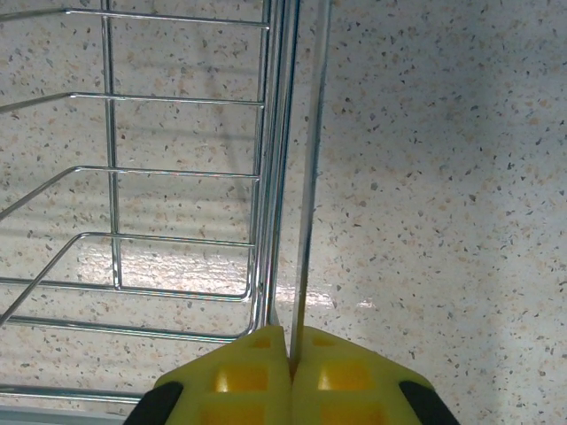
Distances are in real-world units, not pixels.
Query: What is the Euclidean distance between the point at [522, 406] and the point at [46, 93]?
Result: I get 31.2 centimeters.
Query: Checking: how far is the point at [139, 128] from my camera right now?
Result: Depth: 17.0 centimeters.
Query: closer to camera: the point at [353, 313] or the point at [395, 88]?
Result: The nearer one is the point at [395, 88].
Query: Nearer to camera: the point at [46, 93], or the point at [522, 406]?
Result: Going with the point at [46, 93].
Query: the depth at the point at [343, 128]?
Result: Depth: 16.8 centimeters.
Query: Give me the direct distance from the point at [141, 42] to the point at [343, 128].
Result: roughly 10.3 centimeters
